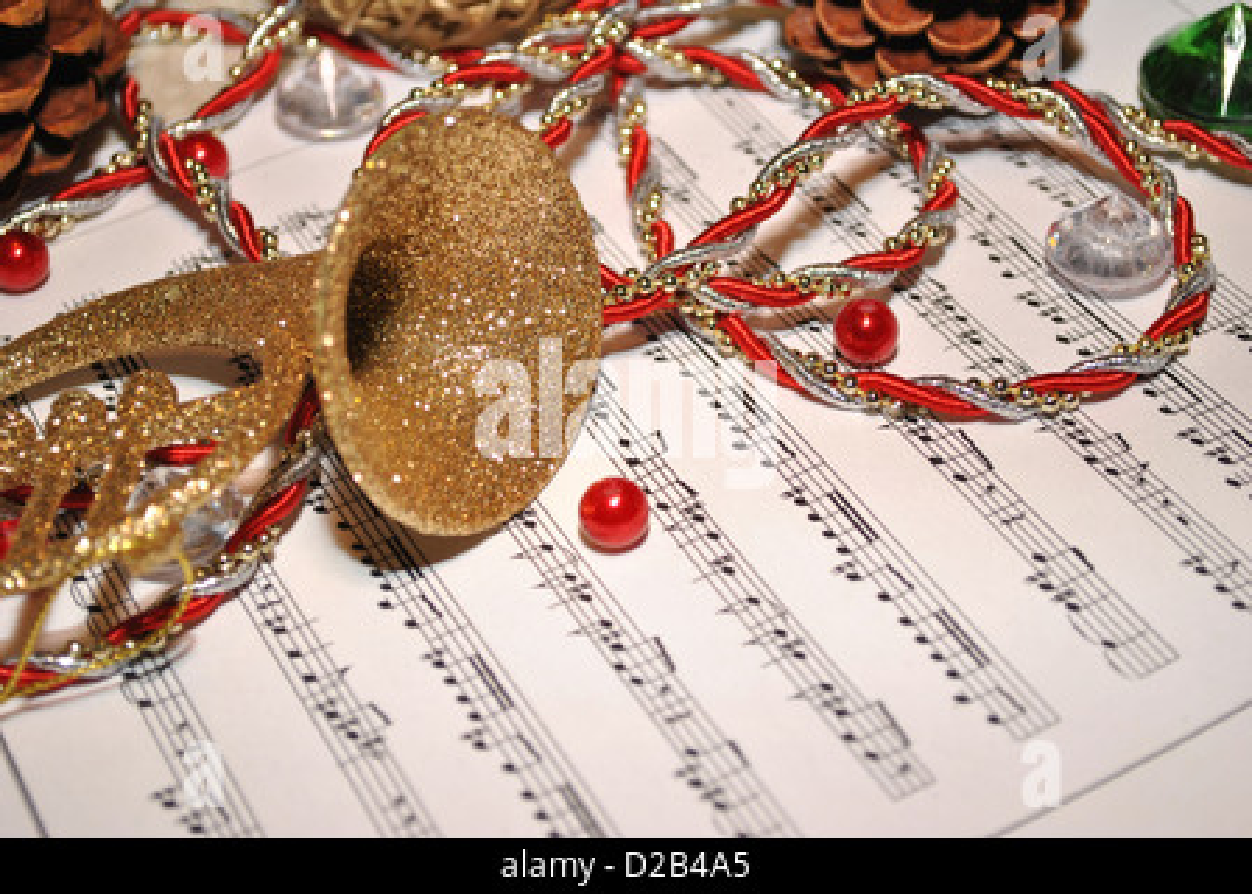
What's the range from the camera to the red bead seen at [613, 515] (mm)? 255mm.
What depth would a depth sensor at the camera report for the gold glitter decoration seen at [459, 322] (mm)? 260mm.
